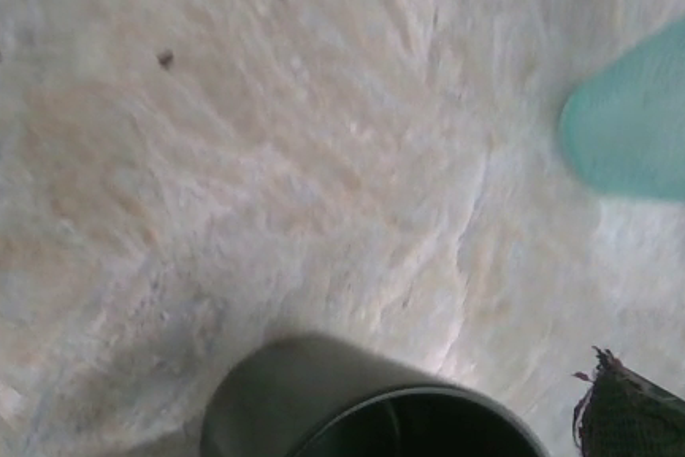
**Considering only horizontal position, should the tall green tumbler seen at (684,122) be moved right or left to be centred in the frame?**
left

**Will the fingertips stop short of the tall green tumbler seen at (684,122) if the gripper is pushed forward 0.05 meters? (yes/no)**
yes

